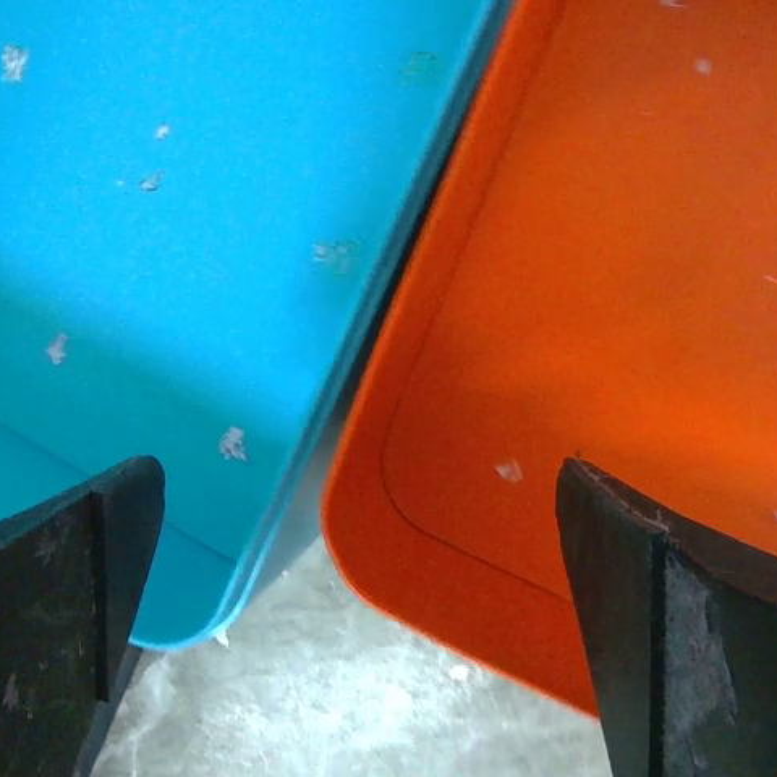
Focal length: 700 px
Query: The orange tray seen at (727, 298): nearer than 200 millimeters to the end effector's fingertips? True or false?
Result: True.
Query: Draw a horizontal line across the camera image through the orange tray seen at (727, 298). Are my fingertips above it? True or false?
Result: False.
